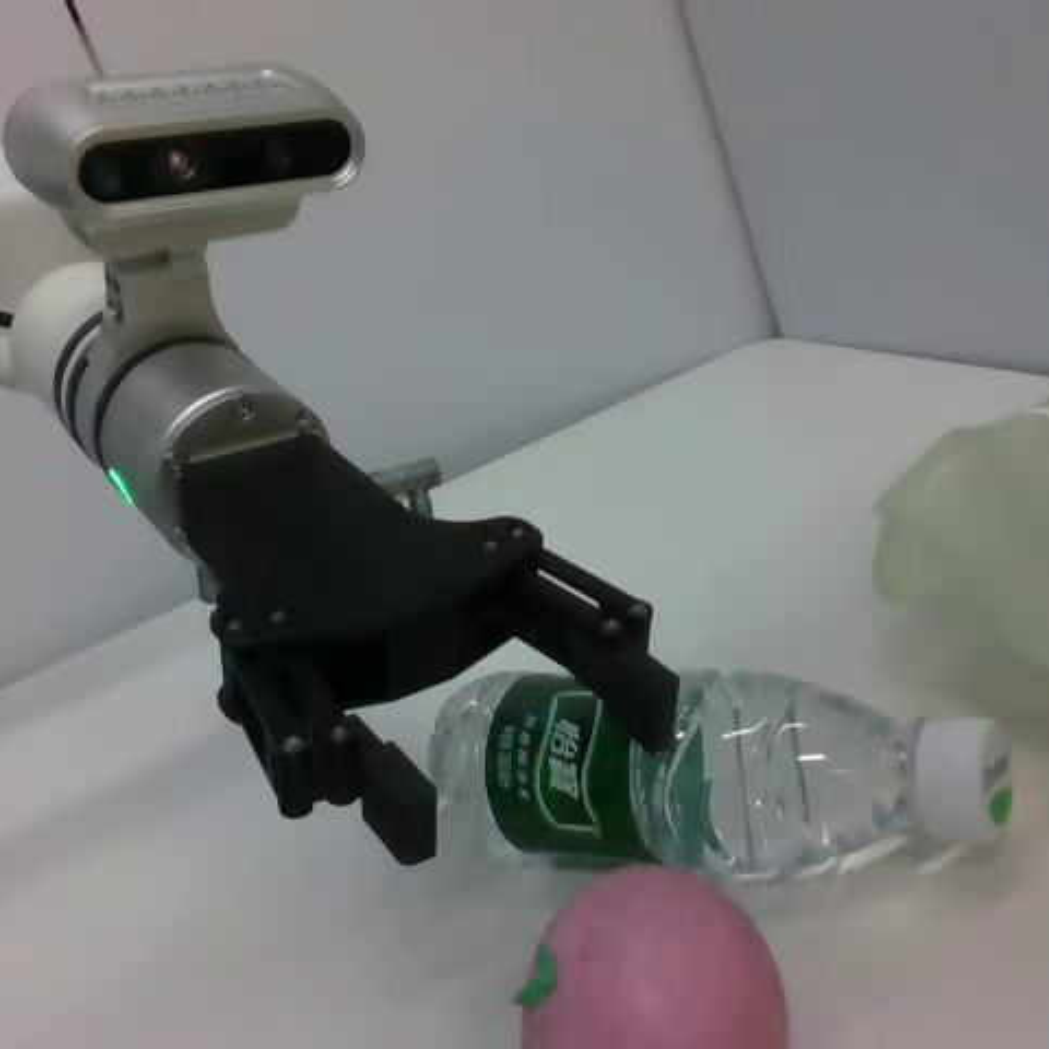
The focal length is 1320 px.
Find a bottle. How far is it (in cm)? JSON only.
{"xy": [785, 781], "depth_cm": 37.4}
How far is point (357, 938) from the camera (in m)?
0.440
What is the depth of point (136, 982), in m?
0.461
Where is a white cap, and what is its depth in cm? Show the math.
Position in the image: (960, 755)
Endpoints: (962, 720), (962, 840)
Size in the image = 840 - 720 = 120 px
Physical size ~ 3.1 cm
Depth = focal length * physical size / size in the image = 1320 * 3.1 / 120 = 34.1 cm
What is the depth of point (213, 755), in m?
0.608
